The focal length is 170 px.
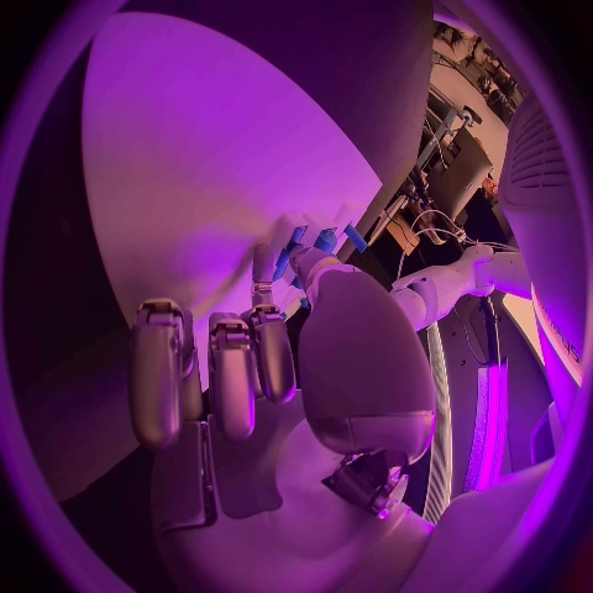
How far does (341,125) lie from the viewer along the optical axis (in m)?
0.090

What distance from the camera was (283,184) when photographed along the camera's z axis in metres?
0.095

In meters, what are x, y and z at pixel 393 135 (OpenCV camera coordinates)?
(0.141, -0.179, 0.163)

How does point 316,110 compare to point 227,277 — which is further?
point 227,277

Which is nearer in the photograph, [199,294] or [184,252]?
[184,252]

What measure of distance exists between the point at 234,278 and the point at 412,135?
375 mm

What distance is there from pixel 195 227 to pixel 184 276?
0.085ft

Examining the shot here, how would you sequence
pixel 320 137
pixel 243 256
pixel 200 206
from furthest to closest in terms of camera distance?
pixel 243 256 → pixel 320 137 → pixel 200 206

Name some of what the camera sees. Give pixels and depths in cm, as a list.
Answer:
- narrower blue bar [281,263]: 13.8 cm

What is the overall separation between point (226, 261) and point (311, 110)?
0.089 meters

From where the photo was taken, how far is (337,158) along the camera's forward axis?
11.5cm

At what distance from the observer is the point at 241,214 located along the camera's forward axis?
0.283 ft

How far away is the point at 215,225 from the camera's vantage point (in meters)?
0.077

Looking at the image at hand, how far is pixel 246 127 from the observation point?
5.3cm

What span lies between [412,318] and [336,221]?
248mm

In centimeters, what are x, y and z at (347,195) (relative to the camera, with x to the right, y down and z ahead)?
(6.9, -9.9, 18.4)

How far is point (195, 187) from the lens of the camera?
0.181 ft

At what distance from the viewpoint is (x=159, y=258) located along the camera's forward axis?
61 mm
